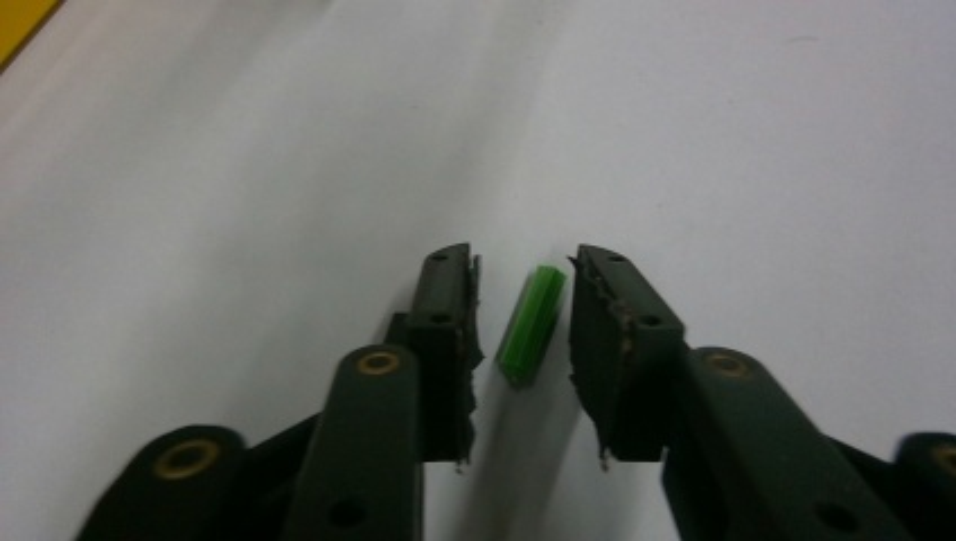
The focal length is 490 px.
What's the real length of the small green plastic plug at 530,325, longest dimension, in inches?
About 1.1 in.
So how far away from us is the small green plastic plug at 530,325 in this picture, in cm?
It's about 10.8 cm away.
